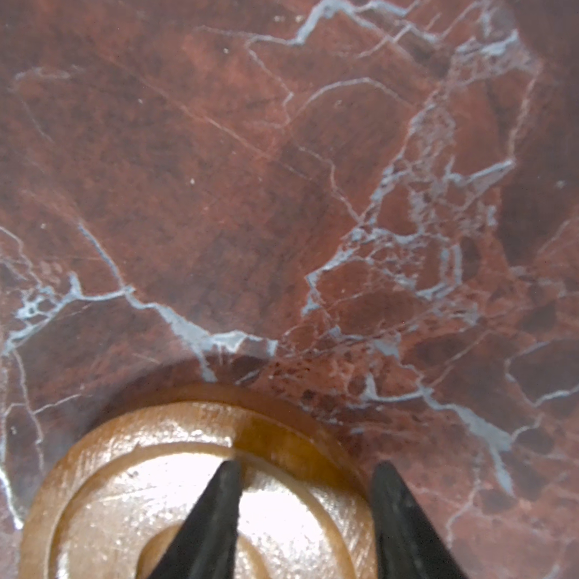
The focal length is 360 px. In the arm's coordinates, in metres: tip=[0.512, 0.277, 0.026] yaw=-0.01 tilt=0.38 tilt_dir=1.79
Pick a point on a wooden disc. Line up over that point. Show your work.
Wooden disc: at (119, 492)
Spot straight below the gripper: (296, 476)
Gap right in the picture ~ -0.048 m
Gap up in the picture ~ -0.006 m
Picture right, in the arm's axes = (cos(yaw), sin(yaw)) = (cos(-0.01), sin(-0.01)) = (1.000, -0.010)
Picture up, in the arm's axes = (-sin(yaw), cos(yaw)) = (0.010, 1.000)
Move = gap right * picture right + gap up * picture up = -0.048 * (1.000, -0.010) + (-0.006) * (0.010, 1.000) = (-0.048, -0.006) m
Goal = tip + move = (0.512, 0.277) + (-0.048, -0.006) = (0.464, 0.271) m
Length of the move = sqrt((-0.048)**2 + (-0.006)**2) = 0.048 m
Lined up before the move (within 0.02 m)? 0.048 >= 0.02, so no
